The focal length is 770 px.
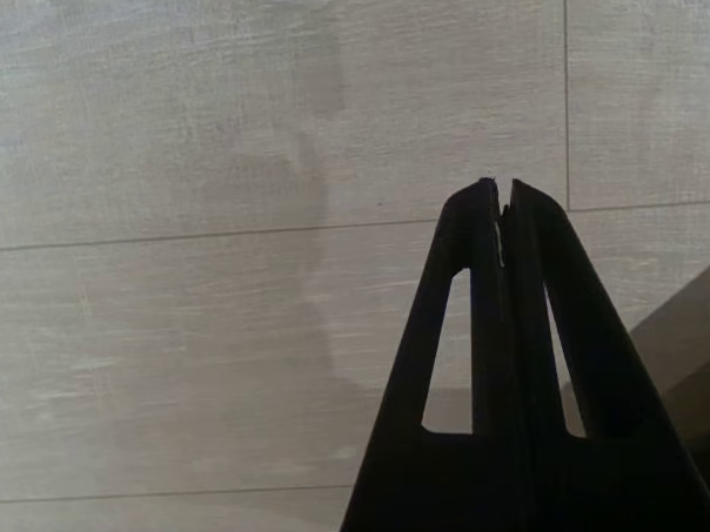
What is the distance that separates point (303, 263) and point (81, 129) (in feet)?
0.493

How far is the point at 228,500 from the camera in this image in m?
0.566

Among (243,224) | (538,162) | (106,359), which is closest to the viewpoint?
(538,162)

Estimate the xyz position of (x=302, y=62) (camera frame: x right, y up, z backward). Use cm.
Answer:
(-2.8, 11.3, -42.6)

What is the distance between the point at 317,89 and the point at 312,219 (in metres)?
0.079

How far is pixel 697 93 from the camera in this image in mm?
405

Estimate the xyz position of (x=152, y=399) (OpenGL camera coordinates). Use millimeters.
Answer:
(-135, -90, -536)

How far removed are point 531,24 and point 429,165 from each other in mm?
98

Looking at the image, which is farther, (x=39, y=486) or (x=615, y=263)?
(x=39, y=486)

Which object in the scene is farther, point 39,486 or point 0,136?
point 39,486

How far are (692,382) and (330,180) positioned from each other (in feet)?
0.883

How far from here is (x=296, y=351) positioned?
1.661 feet

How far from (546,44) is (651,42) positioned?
0.189 ft

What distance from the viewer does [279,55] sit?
0.426 metres

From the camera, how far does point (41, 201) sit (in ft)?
1.581

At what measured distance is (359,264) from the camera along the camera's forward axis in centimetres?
47.4

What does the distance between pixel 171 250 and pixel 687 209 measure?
1.030 ft

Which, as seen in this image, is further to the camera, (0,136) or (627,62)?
(0,136)

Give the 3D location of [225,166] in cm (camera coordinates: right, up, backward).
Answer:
(-7.5, 5.9, -45.8)

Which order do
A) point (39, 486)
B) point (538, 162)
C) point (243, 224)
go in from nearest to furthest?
point (538, 162) < point (243, 224) < point (39, 486)

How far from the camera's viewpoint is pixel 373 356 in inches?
19.83

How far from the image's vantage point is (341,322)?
1.620ft

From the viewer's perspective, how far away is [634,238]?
17.58 inches
